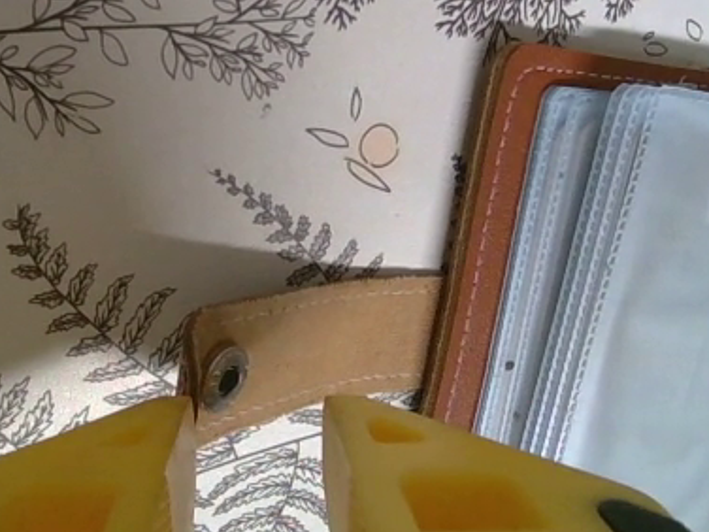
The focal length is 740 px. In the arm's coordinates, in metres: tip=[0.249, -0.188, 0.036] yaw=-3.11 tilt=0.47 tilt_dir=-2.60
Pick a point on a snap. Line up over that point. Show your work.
Snap: pixel (227, 376)
Spot straight below the gripper: (201, 355)
Error right in the image ~ 0.004 m
Error up in the image ~ -0.004 m
Image right, in the arm's axes = (cos(yaw), sin(yaw)) = (cos(-3.11), sin(-3.11)) = (-1.000, -0.032)
Image up, in the arm's axes = (-sin(yaw), cos(yaw)) = (0.032, -1.000)
Move = error right * image right + error up * image up = 0.004 * (-1.000, -0.032) + (-0.004) * (0.032, -1.000) = (-0.004, 0.004) m
New position = tip + move = (0.249, -0.188) + (-0.004, 0.004) = (0.245, -0.184) m
Length of the move = sqrt((-0.004)**2 + 0.004**2) = 0.006 m
Lined up already (within 0.02 m)? 0.006 < 0.02, so yes
